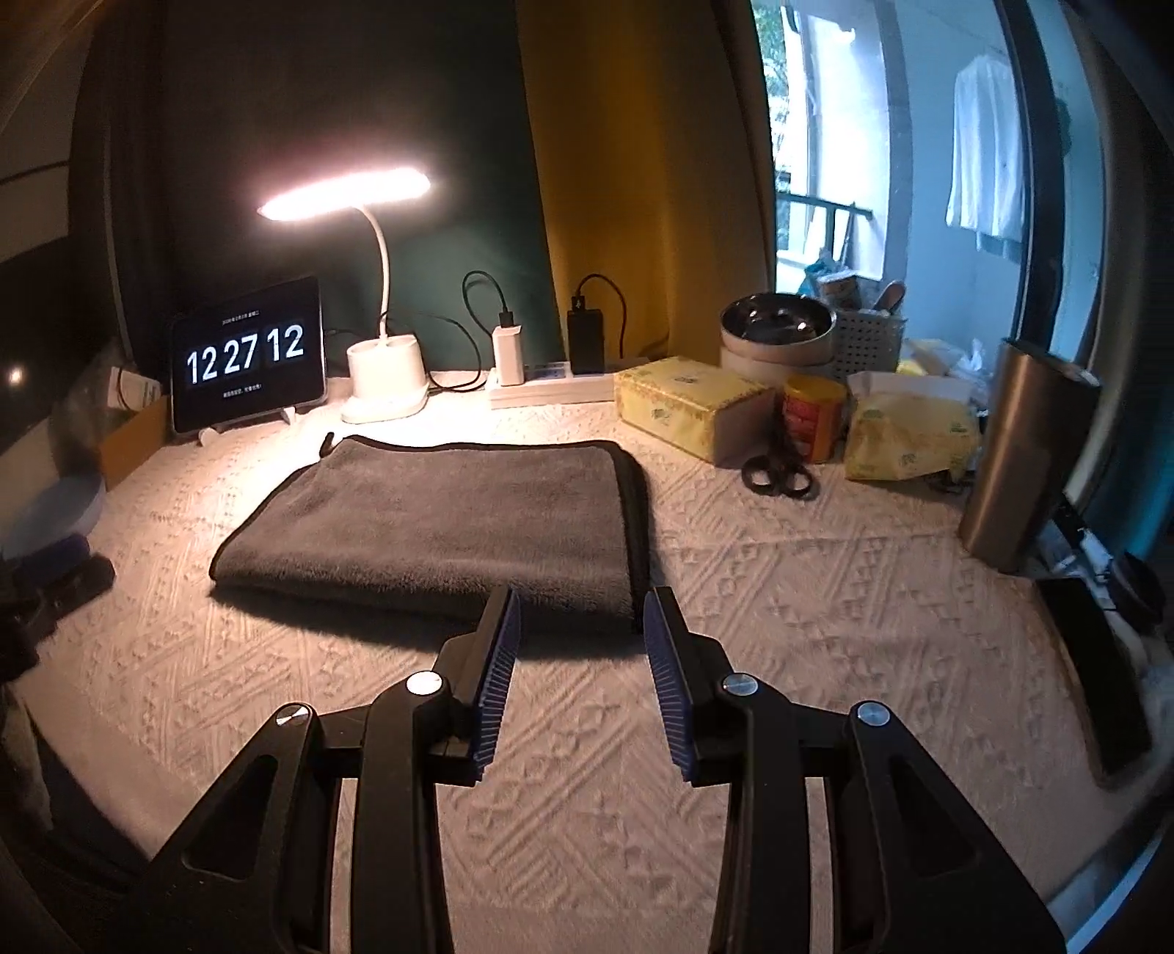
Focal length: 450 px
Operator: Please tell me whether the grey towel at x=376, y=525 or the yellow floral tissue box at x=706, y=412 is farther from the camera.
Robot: The yellow floral tissue box
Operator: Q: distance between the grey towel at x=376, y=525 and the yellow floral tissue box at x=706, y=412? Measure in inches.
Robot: Approx. 10.3 in
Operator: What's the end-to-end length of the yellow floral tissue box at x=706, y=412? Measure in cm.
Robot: Approx. 15.0 cm
